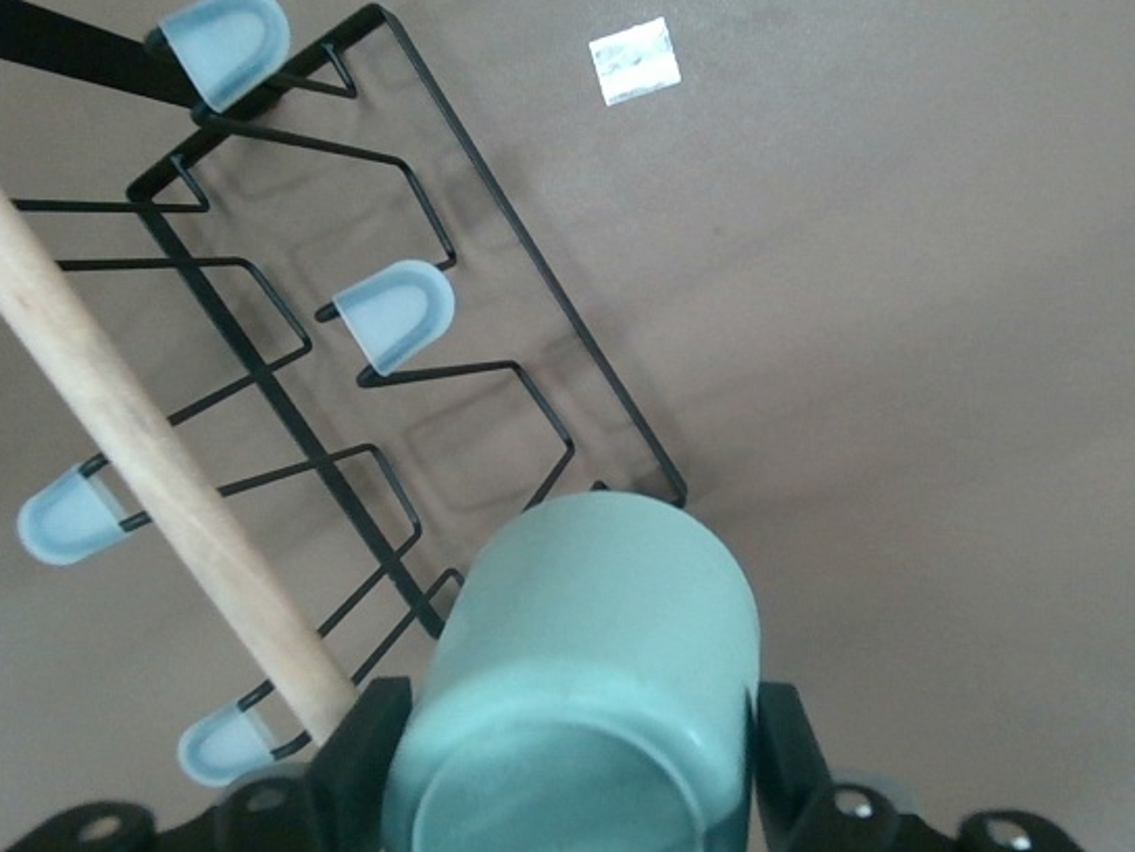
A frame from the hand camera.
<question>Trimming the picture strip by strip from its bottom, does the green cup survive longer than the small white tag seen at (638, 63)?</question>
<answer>No</answer>
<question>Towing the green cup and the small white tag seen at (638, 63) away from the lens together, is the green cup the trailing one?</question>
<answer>Yes</answer>
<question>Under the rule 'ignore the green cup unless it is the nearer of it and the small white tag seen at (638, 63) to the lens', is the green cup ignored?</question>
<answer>No</answer>
